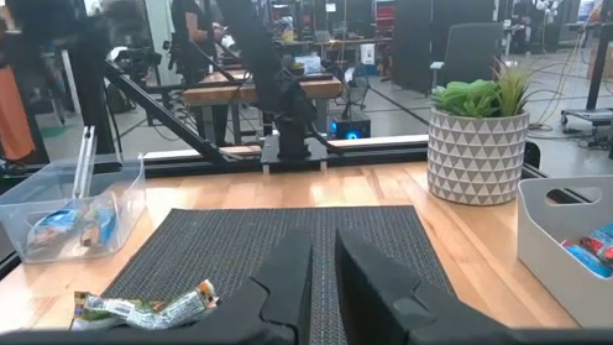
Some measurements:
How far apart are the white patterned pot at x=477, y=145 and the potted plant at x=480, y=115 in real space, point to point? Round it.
They're about 4 cm apart.
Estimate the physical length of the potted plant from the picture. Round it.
I'd put the potted plant at 17 cm.
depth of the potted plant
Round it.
Estimated at 54 cm.
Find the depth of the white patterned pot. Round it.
That's 53 cm.
